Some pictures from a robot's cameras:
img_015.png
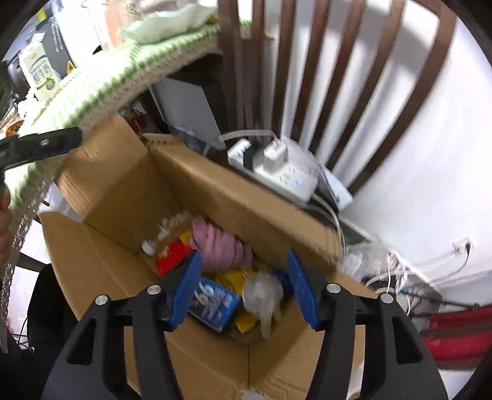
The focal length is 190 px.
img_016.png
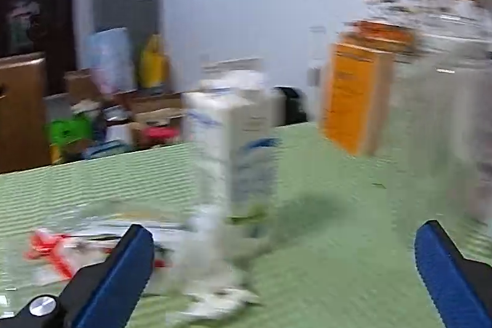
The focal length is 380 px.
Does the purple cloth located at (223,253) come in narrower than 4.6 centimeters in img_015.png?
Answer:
Nope
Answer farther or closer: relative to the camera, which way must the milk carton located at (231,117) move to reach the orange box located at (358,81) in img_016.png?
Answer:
farther
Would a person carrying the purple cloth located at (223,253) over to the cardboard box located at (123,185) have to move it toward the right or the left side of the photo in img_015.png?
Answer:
left
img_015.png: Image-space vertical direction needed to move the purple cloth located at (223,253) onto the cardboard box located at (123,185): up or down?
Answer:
up
